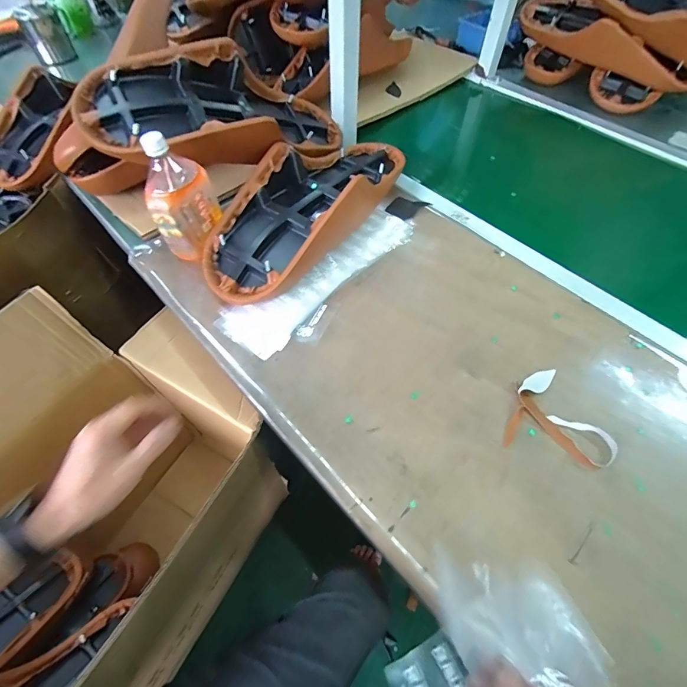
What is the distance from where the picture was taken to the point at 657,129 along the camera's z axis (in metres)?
0.911

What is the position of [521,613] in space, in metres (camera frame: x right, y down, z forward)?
(0.155, 0.235, 0.324)

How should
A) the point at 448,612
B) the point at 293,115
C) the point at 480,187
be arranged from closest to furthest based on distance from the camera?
the point at 448,612
the point at 293,115
the point at 480,187

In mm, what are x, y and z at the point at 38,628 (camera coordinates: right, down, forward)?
(-562, 526, 687)

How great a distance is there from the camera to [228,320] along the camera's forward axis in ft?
1.947

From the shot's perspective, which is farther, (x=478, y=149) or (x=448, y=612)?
(x=478, y=149)

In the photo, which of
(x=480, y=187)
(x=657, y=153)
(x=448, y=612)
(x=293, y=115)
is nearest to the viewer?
(x=448, y=612)

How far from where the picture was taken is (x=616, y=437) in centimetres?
48.4

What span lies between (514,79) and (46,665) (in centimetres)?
172.7

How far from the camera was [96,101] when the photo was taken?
585 millimetres

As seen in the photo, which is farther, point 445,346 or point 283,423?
point 445,346

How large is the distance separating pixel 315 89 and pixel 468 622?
980 millimetres

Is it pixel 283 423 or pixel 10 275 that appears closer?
pixel 283 423

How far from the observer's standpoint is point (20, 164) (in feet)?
2.474

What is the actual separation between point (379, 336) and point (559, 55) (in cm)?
98.7

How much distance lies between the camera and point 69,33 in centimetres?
113.8

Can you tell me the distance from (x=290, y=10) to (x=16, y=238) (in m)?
0.832

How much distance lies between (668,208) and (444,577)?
1270 millimetres

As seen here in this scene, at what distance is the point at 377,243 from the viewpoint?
26.69 inches

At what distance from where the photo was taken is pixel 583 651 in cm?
29.4

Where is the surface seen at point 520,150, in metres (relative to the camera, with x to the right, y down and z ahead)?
(0.565, -0.617, 1.189)

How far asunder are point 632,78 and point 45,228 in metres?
1.480

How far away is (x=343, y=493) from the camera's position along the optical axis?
1.488 feet
